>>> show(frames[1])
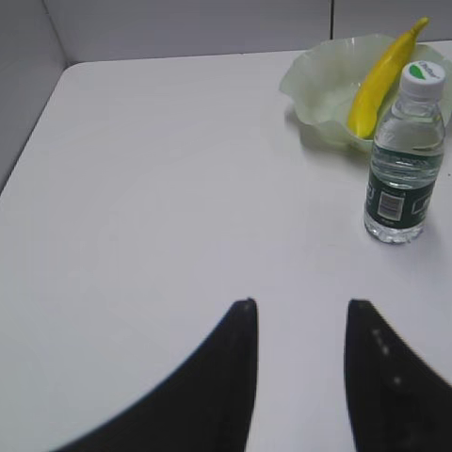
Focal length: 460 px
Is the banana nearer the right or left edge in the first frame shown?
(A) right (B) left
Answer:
A
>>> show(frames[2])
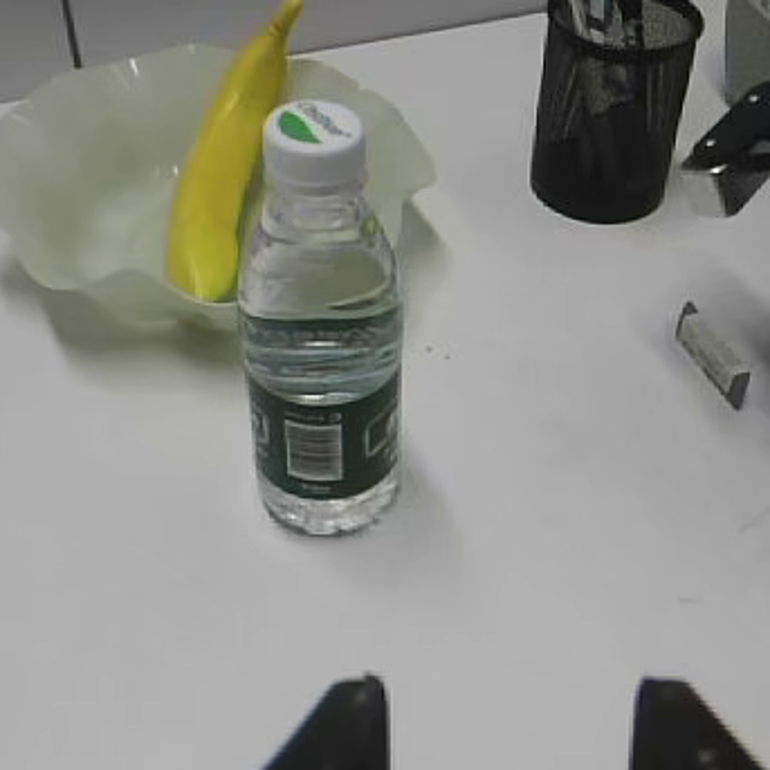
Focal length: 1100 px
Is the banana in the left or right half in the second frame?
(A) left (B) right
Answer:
A
